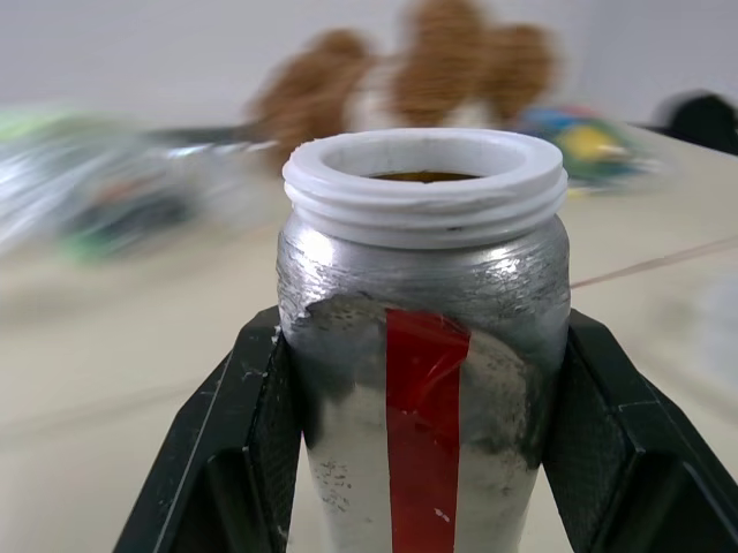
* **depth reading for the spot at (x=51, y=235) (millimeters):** 253
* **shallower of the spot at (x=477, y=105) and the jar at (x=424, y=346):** jar at (x=424, y=346)
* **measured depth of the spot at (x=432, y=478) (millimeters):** 72
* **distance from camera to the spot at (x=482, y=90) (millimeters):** 350
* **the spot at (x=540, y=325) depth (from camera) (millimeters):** 65
